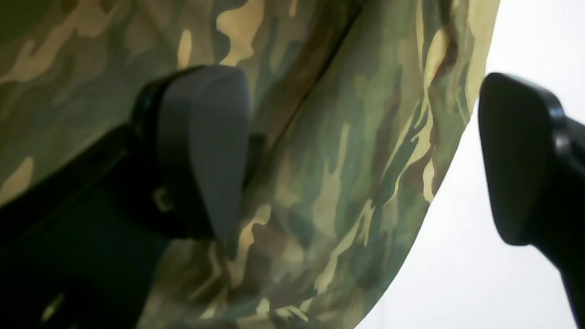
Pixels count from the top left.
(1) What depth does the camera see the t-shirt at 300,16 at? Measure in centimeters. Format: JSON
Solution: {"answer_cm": 19.4}
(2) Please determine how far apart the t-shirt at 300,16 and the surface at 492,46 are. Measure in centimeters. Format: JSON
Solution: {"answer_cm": 11.7}
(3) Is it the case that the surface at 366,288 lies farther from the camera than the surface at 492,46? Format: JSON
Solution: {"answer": true}
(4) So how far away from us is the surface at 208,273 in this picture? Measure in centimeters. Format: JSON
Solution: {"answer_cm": 22.5}
